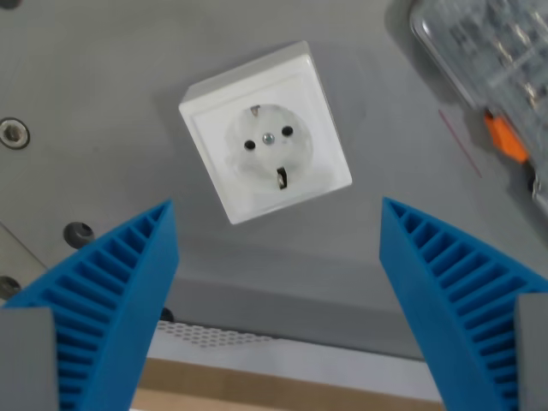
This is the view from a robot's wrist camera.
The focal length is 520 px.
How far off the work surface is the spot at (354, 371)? Approx. 21 mm
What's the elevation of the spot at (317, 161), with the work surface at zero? Approx. 50 mm
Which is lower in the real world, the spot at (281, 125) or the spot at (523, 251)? The spot at (523, 251)
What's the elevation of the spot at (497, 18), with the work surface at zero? Approx. 16 mm
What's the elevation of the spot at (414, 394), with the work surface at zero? Approx. 33 mm
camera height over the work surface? Approx. 270 mm
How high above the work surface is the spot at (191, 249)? Approx. 0 mm
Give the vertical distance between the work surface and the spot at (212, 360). Approx. 32 mm
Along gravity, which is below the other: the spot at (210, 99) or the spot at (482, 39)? The spot at (482, 39)
